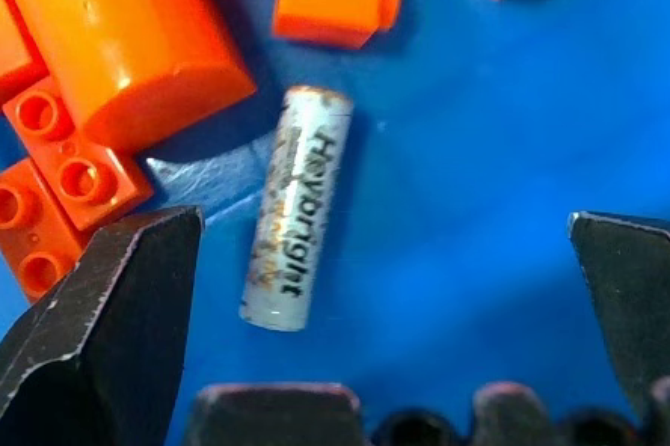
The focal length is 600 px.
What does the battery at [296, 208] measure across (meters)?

0.013 meters.

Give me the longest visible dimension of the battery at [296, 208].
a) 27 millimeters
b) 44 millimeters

b)

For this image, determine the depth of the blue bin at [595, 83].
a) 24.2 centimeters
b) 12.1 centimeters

b)

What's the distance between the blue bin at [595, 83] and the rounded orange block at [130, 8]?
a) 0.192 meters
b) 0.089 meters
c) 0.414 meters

b)

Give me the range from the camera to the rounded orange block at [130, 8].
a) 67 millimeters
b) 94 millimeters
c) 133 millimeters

b)

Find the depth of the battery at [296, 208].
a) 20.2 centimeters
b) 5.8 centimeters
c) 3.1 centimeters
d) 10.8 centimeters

d)

